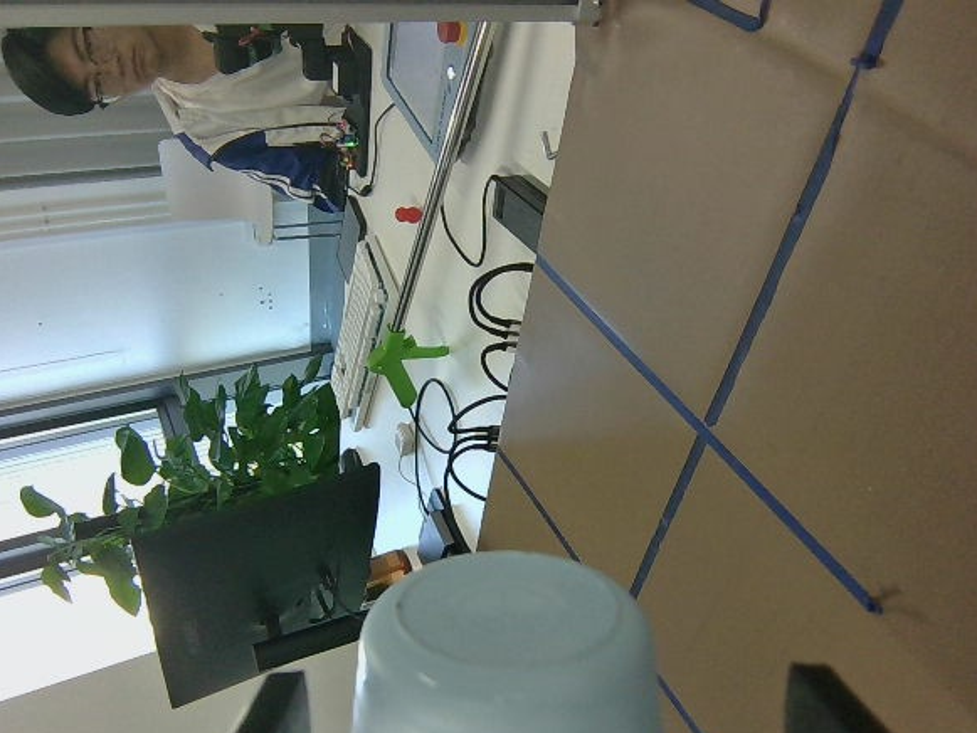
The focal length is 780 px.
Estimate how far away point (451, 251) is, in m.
1.009
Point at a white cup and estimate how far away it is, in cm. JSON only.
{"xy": [505, 693], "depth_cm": 13.2}
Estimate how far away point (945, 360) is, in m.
0.382
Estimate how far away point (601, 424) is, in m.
0.664
